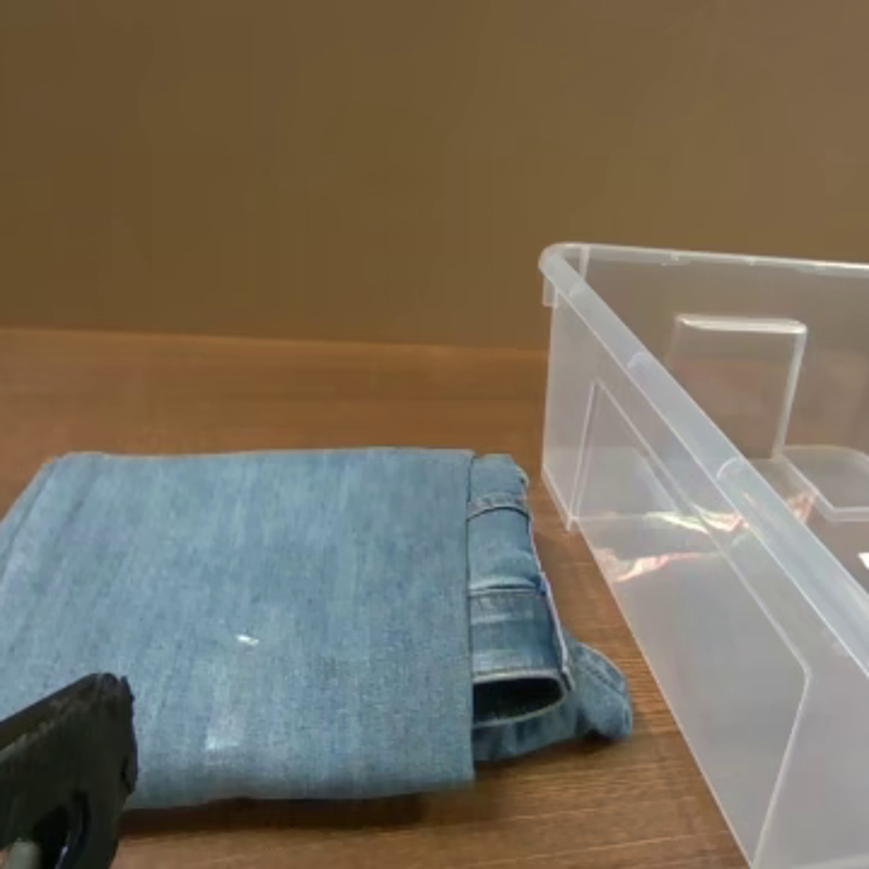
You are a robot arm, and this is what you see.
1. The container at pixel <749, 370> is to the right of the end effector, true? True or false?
True
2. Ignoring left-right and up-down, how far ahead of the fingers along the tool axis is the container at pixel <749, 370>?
Approx. 390 mm
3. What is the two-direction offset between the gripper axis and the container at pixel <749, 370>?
Right 144 mm, down 107 mm
